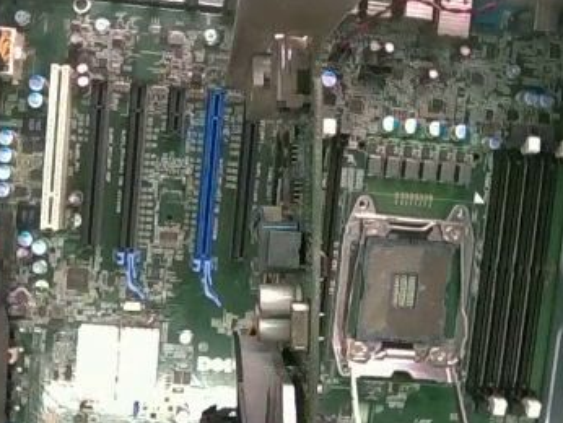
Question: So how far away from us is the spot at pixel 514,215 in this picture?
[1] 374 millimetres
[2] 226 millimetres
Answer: 1

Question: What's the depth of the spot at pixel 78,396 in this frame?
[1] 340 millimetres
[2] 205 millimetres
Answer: 1

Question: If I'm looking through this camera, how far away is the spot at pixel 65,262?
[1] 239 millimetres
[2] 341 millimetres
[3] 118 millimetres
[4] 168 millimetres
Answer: 2

